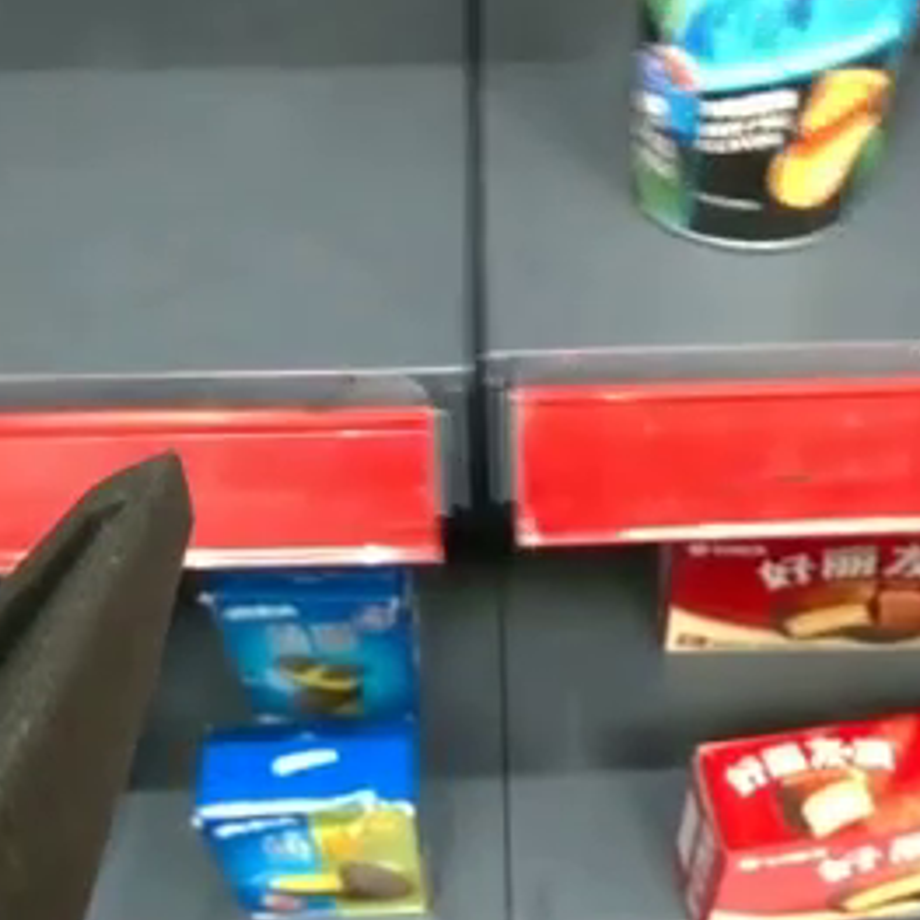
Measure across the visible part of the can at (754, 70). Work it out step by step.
Physical size ≈ 6.8 cm
Edges: (636, 66), (898, 77)
Apparent size = sqrt((898 - 636)^2 + (77 - 66)^2) = 262 px
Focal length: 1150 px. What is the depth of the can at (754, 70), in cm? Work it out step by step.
Distance from the camera = focal length * physical size / apparent size = 1150 * 6.8 / 262 = 29.8 cm
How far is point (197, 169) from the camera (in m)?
0.334
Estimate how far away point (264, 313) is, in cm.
29.8
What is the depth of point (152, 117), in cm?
34.9
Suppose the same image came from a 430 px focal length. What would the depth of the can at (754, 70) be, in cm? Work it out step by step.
Distance from the camera = focal length * physical size / apparent size = 430 * 6.8 / 262 = 11.2 cm
